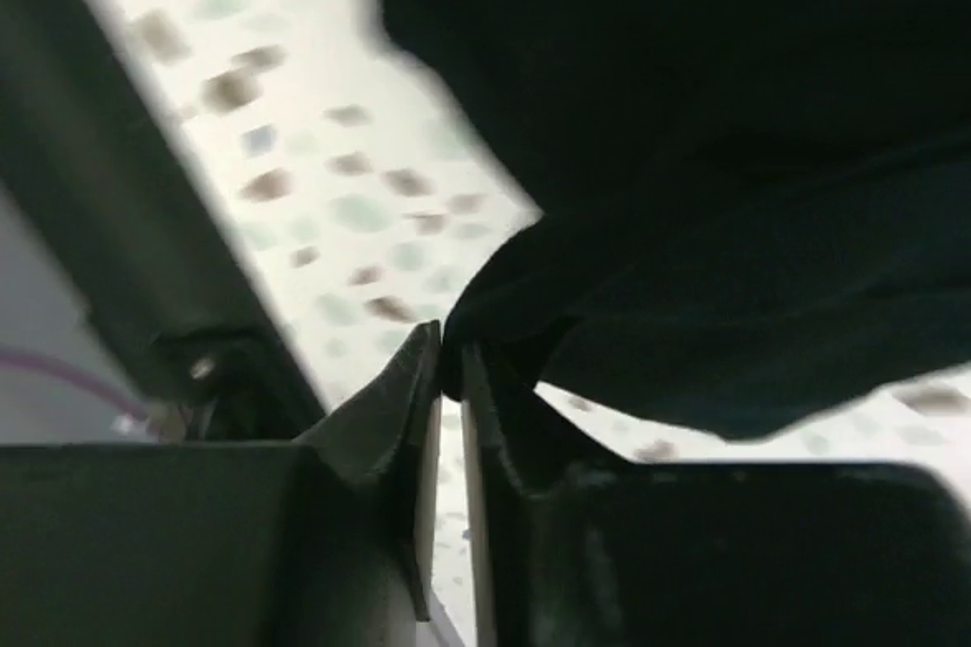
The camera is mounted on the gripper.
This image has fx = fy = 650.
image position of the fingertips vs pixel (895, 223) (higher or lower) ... lower
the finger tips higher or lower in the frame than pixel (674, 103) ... lower
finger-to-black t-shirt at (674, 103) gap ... 3.9 in
